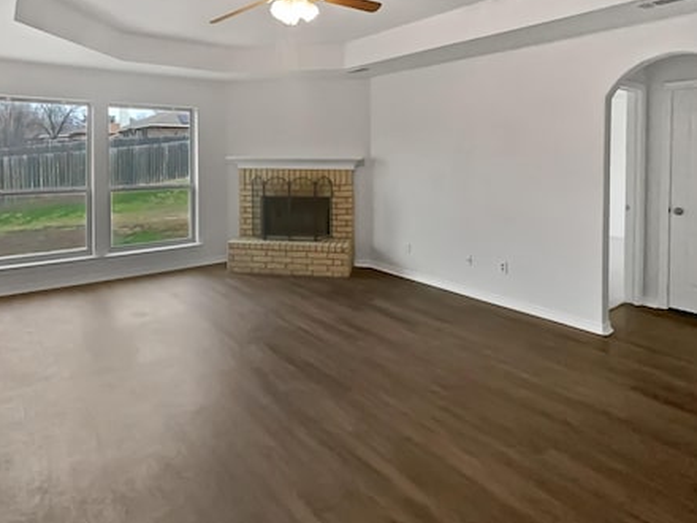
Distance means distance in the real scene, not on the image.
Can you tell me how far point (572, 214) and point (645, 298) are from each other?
144cm

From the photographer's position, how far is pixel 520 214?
5502 mm

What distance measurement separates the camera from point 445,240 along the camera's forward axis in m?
6.35

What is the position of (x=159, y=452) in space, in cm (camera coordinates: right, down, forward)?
(-92, 92, 277)

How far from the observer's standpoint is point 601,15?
13.6ft

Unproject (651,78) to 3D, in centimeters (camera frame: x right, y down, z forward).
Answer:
(279, -169, 552)

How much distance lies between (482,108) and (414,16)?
1.14 metres

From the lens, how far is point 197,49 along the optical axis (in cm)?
634

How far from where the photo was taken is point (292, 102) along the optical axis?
738 cm

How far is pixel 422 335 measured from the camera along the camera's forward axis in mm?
4755

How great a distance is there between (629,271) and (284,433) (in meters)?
4.24

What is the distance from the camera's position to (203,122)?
735cm

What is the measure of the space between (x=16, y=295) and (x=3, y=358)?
7.03ft

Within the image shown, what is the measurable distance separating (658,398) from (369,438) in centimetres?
182

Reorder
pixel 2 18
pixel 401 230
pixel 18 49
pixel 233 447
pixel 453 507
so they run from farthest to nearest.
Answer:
pixel 401 230
pixel 18 49
pixel 2 18
pixel 233 447
pixel 453 507

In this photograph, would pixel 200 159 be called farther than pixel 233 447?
Yes

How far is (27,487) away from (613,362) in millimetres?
3687

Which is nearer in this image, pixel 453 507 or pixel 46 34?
pixel 453 507

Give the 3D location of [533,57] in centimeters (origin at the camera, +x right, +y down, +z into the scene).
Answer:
(162, -180, 520)

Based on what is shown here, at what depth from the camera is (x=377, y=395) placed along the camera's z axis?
3526 millimetres

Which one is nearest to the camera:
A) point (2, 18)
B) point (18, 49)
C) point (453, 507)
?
point (453, 507)

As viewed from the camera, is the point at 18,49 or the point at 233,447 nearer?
the point at 233,447

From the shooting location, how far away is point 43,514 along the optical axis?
225 cm
